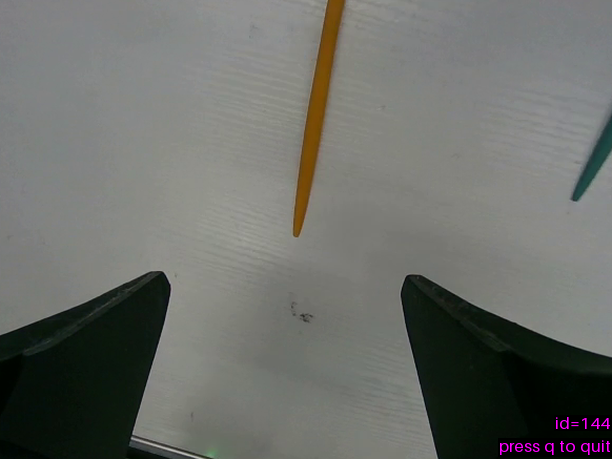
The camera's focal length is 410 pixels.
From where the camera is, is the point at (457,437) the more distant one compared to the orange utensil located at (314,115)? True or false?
false
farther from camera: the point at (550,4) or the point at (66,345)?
the point at (550,4)
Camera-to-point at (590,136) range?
205 millimetres
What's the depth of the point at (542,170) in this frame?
212 millimetres
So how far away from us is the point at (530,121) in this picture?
206 millimetres
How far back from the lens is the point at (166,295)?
151 millimetres
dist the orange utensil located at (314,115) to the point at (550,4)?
119 millimetres
